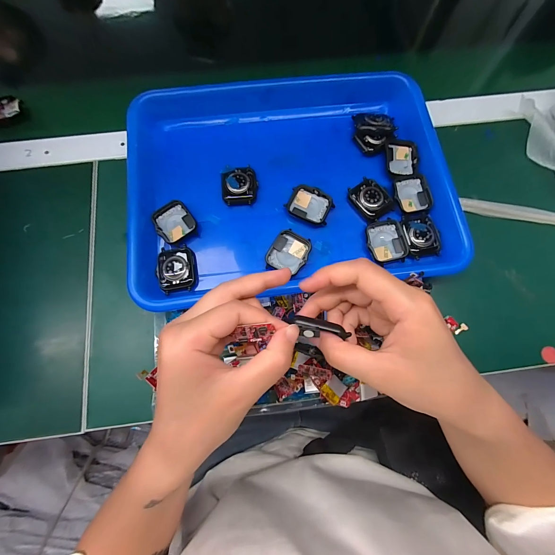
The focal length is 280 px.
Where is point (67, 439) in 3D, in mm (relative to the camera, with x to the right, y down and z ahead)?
(-484, 375, 637)

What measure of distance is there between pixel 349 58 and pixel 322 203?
1835mm

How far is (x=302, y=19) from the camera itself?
1.479 meters

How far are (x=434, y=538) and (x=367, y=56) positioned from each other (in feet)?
6.781

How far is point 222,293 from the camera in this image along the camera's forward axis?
187 millimetres

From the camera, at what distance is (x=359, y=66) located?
5.330 ft

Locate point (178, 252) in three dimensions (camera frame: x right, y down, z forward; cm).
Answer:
(-9.7, -2.5, 27.3)

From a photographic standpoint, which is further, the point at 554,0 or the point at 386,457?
the point at 554,0

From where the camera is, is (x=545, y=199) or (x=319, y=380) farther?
(x=545, y=199)

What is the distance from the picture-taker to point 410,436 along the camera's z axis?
34.9cm

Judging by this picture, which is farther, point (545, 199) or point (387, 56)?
point (387, 56)

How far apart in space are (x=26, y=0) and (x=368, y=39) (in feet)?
5.065

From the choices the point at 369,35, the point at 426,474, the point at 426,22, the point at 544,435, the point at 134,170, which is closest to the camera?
the point at 134,170

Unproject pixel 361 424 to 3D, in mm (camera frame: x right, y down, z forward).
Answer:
(110, 192, 361)

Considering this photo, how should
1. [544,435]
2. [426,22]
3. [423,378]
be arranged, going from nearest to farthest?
[423,378]
[544,435]
[426,22]

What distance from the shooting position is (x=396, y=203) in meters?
0.292

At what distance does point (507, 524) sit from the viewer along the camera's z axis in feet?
0.729

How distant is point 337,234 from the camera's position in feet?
0.953

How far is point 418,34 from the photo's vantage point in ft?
4.691

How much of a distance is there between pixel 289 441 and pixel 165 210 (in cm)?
34.4

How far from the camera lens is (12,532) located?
49.5 centimetres

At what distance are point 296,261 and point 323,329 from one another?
0.328 ft

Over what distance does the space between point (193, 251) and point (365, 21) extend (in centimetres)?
192.2
